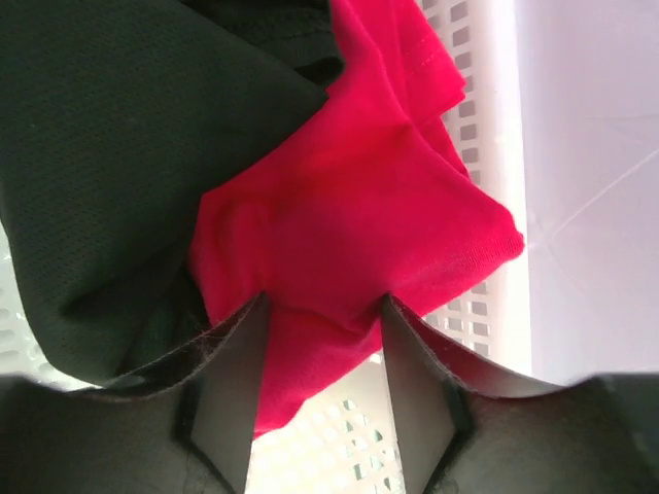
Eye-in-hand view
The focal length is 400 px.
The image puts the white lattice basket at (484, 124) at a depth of 18.1 centimeters.
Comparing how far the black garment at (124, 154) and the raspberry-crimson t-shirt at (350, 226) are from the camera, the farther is the raspberry-crimson t-shirt.
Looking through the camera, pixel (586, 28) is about 15.4 centimeters away.
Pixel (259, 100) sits 13.4 centimeters from the camera.
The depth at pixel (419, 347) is 9.3 centimeters.
